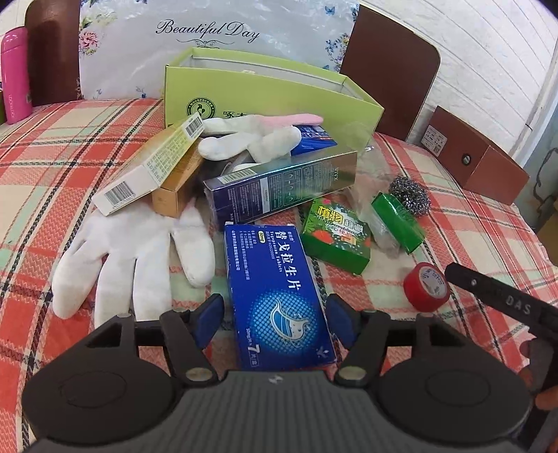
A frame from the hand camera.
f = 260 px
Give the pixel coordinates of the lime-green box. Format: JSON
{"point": [264, 94]}
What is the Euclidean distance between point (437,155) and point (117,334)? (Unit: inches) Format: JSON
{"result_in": 24.2}
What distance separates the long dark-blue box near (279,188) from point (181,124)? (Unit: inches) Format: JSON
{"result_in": 4.1}
